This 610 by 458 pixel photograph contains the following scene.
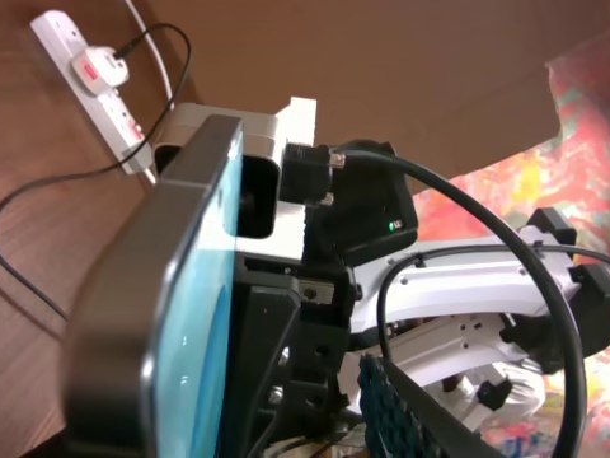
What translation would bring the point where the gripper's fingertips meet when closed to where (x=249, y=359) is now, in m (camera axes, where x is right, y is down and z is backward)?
(-0.011, 0.009, -0.039)

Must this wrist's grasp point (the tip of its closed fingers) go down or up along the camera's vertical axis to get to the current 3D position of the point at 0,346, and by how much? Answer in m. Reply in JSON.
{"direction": "down", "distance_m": 0.051}

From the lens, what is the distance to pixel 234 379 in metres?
0.13

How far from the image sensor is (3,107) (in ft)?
1.19

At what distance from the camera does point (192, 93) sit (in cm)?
81.5

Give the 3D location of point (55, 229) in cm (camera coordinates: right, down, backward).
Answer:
(-23.2, 0.1, -36.7)

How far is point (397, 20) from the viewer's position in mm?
772

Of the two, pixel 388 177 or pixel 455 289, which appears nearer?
pixel 388 177

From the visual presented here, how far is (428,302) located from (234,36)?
0.68 m

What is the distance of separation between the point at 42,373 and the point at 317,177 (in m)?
0.29

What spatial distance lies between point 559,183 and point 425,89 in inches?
71.96

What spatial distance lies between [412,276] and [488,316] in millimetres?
138

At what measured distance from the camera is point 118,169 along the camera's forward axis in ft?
1.62

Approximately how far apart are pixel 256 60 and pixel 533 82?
0.54 m

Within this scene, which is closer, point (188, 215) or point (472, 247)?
point (188, 215)

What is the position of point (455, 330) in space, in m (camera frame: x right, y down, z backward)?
(0.146, 0.098, -0.409)

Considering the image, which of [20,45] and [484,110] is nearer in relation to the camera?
[20,45]

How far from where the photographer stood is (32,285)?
32.0cm

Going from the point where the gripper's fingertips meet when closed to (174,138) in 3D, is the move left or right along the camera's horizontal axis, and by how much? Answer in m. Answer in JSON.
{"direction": "left", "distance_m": 0.031}

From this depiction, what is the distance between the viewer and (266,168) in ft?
0.43

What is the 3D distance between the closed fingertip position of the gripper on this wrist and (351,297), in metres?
0.09

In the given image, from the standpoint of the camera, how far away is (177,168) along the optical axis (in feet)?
0.20

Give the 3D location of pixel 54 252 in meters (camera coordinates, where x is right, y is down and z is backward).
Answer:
(-0.226, 0.021, -0.355)

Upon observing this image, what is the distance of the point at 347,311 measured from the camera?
0.18m

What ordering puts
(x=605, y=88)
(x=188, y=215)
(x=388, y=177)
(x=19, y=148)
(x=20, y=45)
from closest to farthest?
(x=188, y=215)
(x=388, y=177)
(x=19, y=148)
(x=20, y=45)
(x=605, y=88)

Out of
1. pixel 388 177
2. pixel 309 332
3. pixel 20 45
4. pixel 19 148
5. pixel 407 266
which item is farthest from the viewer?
pixel 20 45

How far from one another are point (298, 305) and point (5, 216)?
0.30 m
